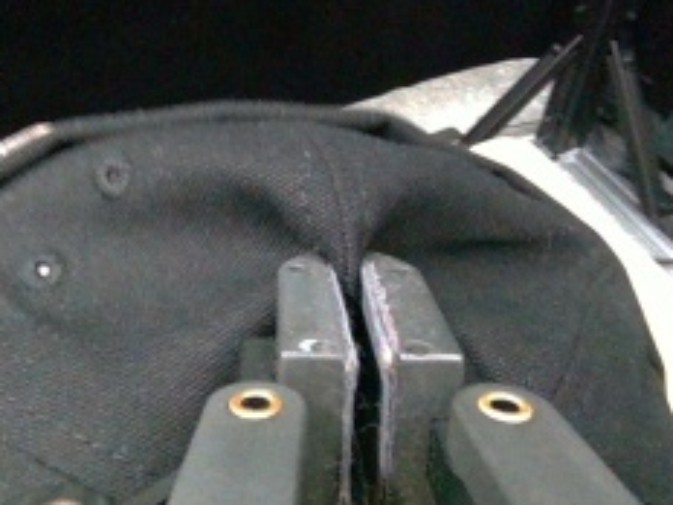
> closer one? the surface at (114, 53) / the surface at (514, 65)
surface at (114, 53)
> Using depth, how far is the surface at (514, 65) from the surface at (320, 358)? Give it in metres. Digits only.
1.50
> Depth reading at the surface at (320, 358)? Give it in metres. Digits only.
0.08
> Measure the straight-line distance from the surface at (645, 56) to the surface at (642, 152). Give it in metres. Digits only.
0.20
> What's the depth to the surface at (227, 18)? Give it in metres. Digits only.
1.05
